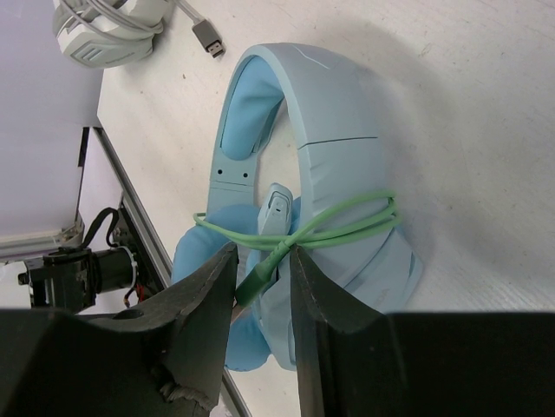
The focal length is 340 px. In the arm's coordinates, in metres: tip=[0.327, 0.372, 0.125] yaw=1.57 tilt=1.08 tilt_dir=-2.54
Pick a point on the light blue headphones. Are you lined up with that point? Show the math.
Light blue headphones: pixel (378, 268)
Where the gripper would land if it went straight down: (271, 250)
Offset right in the image ≈ 0.024 m
Offset up in the image ≈ -0.013 m
Image right, in the arm's axes = (cos(yaw), sin(yaw)) = (cos(1.57), sin(1.57)) = (0.001, 1.000)
Image up, in the arm's axes = (-sin(yaw), cos(yaw)) = (-1.000, 0.001)
Move = offset right × image right + offset up × image up = 0.024 × (0.001, 1.000) + (-0.013) × (-1.000, 0.001) = (0.013, 0.024) m
New position = tip + move = (0.327, 0.372) + (0.013, 0.024) = (0.340, 0.396) m
Distance to move = √(0.013² + 0.024²) = 0.027 m
Lined up (within 0.02 m)? 0.027 ≥ 0.02, so no
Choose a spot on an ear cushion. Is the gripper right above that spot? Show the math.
Ear cushion: pixel (247, 352)
Where the gripper would land if it went straight down: (271, 250)
Offset right in the image ≈ -0.045 m
Offset up in the image ≈ -0.071 m
Image right, in the arm's axes = (cos(yaw), sin(yaw)) = (cos(1.57), sin(1.57)) = (0.001, 1.000)
Image up, in the arm's axes = (-sin(yaw), cos(yaw)) = (-1.000, 0.001)
Move = offset right × image right + offset up × image up = -0.045 × (0.001, 1.000) + (-0.071) × (-1.000, 0.001) = (0.071, -0.045) m
New position = tip + move = (0.327, 0.372) + (0.071, -0.045) = (0.398, 0.327) m
Distance to move = √(0.071² + (-0.045)²) = 0.084 m
Lined up (within 0.02 m)? 0.084 ≥ 0.02, so no
